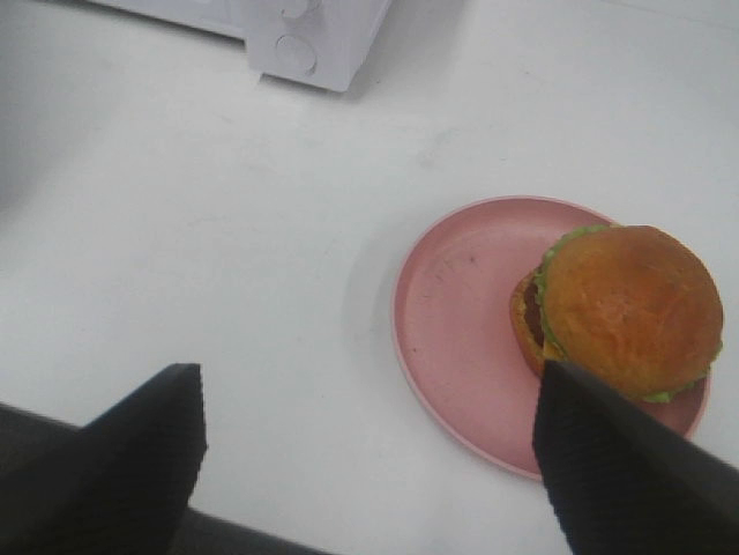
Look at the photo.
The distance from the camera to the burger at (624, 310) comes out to 0.317 metres.
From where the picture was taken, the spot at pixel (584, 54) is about 0.581 metres away.
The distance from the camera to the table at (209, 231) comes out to 0.438 metres.
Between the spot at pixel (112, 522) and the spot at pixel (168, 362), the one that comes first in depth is the spot at pixel (112, 522).
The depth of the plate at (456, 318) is 0.406 metres.
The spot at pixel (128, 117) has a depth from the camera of 0.498 metres.
